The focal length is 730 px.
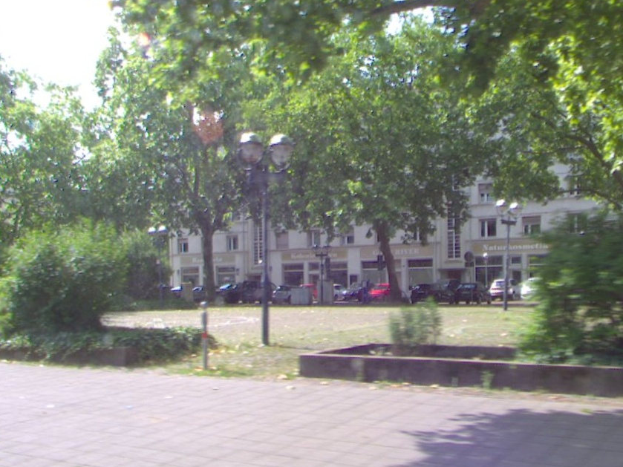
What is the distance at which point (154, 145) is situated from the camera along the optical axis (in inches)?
1851

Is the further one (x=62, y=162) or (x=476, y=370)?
(x=62, y=162)

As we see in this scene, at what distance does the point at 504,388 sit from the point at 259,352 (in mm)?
5465

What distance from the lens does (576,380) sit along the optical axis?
7975mm

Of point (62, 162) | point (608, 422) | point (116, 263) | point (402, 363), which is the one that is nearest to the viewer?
point (608, 422)

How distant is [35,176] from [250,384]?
5200 centimetres

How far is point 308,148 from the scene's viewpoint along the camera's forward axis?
4059 cm

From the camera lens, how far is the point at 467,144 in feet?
148

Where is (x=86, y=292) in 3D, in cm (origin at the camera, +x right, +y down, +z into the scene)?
(-399, 102, 1307)

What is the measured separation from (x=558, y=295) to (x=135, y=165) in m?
46.8

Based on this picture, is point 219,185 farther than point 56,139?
No

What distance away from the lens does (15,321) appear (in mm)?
13810

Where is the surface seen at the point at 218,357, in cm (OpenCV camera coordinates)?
(-158, 205, 1248)

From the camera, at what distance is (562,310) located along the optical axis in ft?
28.3

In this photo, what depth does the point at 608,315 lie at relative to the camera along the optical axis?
830 centimetres

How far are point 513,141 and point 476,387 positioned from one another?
29.7 metres

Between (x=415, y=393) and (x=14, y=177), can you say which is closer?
(x=415, y=393)

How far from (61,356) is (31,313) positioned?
1.61m

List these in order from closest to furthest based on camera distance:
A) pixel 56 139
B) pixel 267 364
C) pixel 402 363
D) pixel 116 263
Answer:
pixel 402 363
pixel 267 364
pixel 116 263
pixel 56 139

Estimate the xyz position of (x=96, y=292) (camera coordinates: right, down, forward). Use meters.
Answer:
(-3.91, 1.06, 13.42)

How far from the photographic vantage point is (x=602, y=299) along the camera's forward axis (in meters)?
8.16

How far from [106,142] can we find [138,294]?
19.6m

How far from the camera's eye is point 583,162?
4800cm
